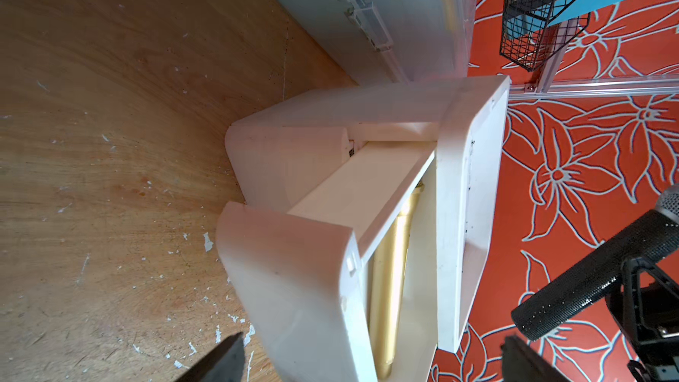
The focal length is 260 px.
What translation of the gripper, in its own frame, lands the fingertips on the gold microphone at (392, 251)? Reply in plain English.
Using the gripper's own axes, the move from the fingertips to the gold microphone at (392, 251) is 23 millimetres to the right, 64 millimetres down and 140 millimetres forward.

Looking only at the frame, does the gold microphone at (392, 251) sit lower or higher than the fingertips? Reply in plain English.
The gold microphone at (392, 251) is higher in the frame.

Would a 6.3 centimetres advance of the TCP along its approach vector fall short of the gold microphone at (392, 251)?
yes

